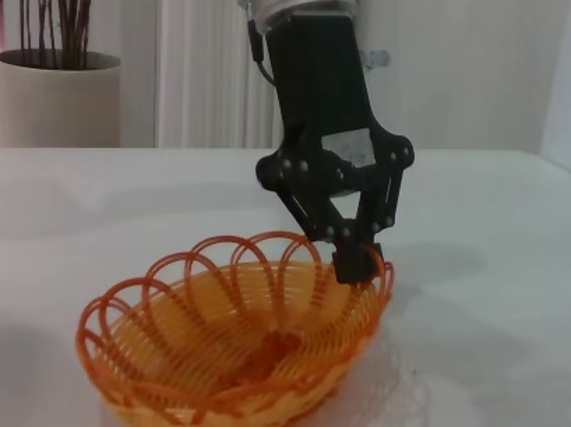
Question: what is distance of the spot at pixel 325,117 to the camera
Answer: About 0.395 meters

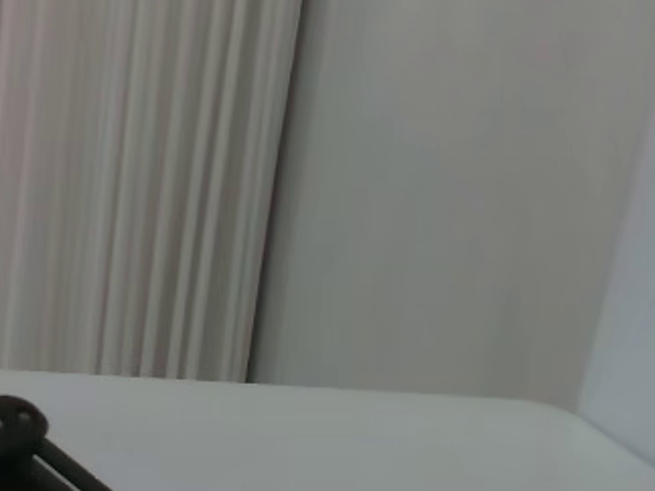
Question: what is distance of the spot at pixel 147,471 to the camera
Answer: About 0.561 meters

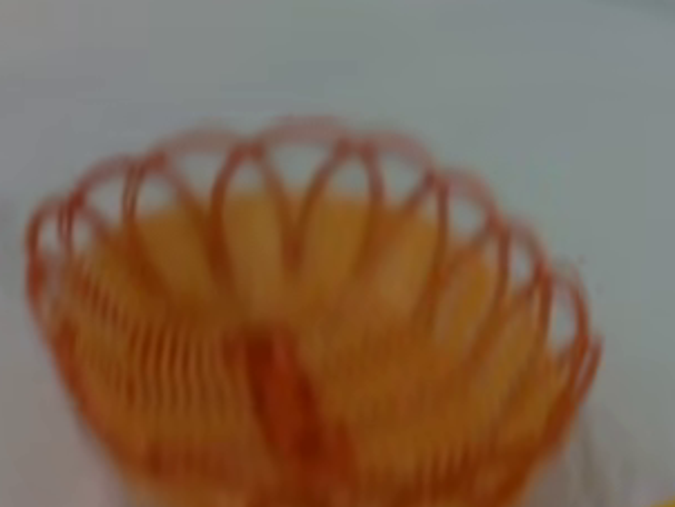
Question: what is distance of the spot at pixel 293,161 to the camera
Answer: About 0.505 meters

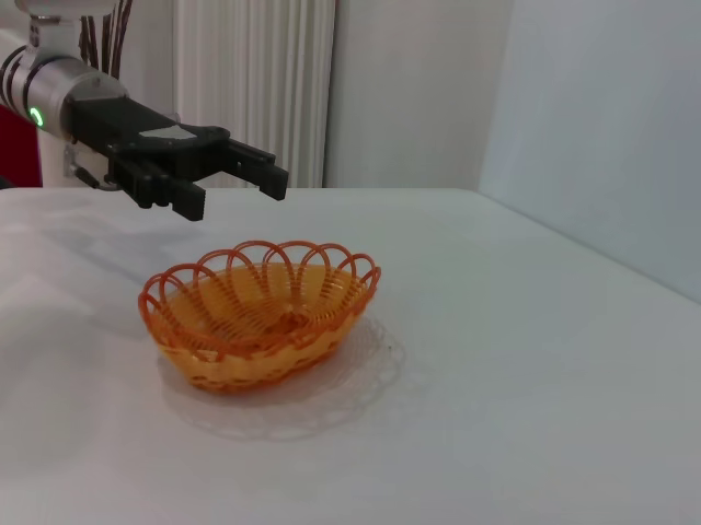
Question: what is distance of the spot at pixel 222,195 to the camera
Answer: About 0.780 meters

